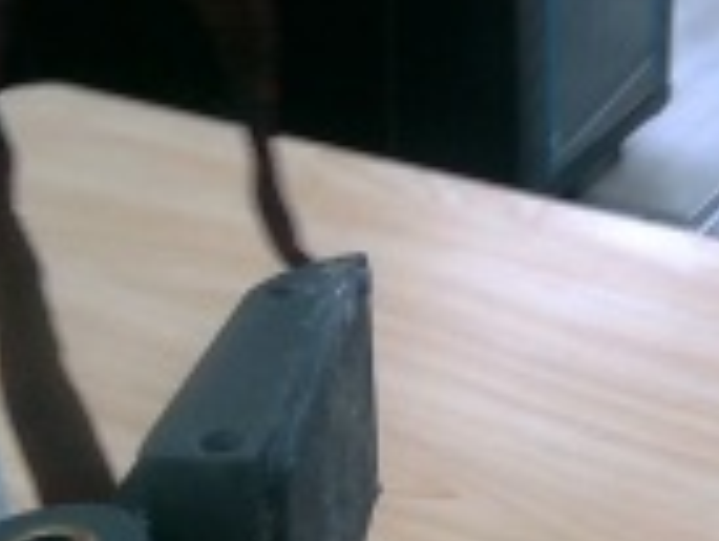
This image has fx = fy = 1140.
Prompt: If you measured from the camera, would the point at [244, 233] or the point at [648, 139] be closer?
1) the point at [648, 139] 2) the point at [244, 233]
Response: 2

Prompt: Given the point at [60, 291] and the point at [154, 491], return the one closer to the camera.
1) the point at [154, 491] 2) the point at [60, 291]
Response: 1

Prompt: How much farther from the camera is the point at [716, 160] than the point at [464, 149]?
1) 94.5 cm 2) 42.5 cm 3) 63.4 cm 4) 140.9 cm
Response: 2

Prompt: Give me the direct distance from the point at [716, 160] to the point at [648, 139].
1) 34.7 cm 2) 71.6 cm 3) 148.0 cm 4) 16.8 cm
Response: 4

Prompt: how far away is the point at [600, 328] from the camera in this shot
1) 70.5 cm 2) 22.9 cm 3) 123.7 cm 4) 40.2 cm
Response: 4

